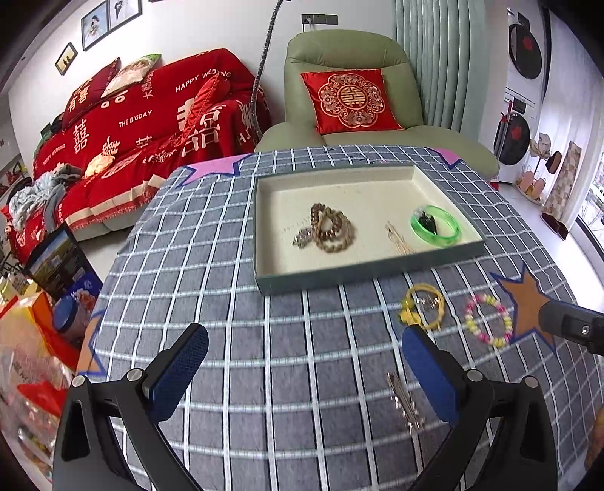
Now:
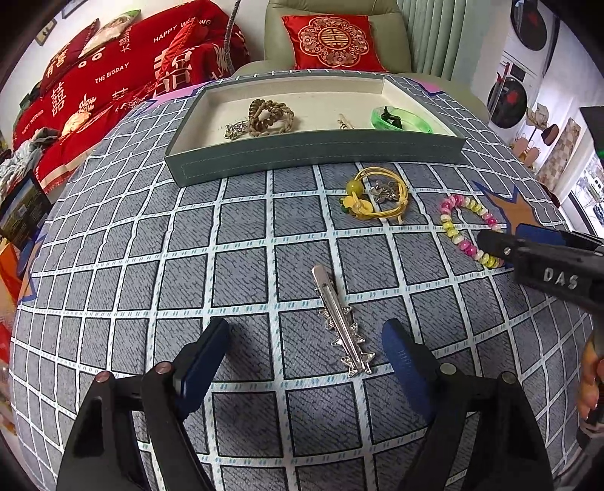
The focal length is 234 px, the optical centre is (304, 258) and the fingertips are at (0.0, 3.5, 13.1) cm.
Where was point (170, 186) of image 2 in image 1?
[254, 294]
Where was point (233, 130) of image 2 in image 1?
[300, 239]
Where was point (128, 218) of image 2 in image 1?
[217, 322]
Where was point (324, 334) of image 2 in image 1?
[395, 410]
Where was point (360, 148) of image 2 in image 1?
[407, 261]
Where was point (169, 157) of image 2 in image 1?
[260, 278]
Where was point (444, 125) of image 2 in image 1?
[468, 222]
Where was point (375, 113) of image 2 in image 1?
[414, 216]
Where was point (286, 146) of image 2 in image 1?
[358, 271]
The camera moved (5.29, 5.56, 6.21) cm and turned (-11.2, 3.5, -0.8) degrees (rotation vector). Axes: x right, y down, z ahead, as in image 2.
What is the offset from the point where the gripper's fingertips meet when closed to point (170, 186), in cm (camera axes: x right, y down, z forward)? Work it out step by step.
Same point in image 1: (254, 294)
Lens distortion: too large to triangulate
Depth by eye ≈ 18.0 cm
Right of the camera ≈ -12.2 cm
Down from the camera ≈ -6.6 cm
From the fingertips = (right, down, depth) − fingertips = (-12.2, -6.6, 18.0) − (0.0, 3.5, 13.1) = (-12.2, -10.1, 4.9) cm
Between the fingers? no
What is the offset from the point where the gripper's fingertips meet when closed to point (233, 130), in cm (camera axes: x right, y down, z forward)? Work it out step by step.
Same point in image 1: (300, 239)
Lens distortion: too large to triangulate
Depth by eye ≈ 20.9 cm
Right of the camera ≈ -7.5 cm
Down from the camera ≈ -13.4 cm
From the fingertips = (right, down, depth) − fingertips = (-7.5, -13.4, 20.9) − (0.0, 3.5, 13.1) = (-7.5, -16.9, 7.8) cm
Between the fingers? no
